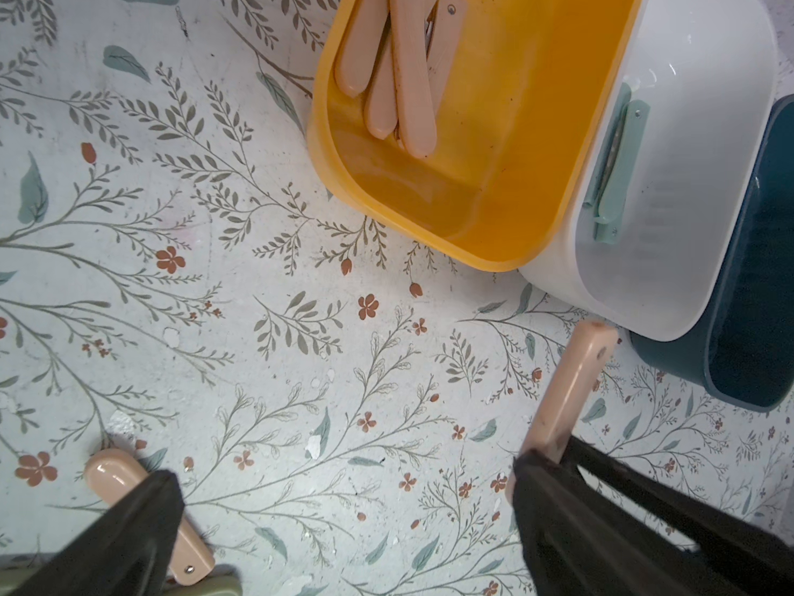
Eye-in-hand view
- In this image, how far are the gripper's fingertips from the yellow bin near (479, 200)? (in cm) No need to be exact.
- approx. 22 cm
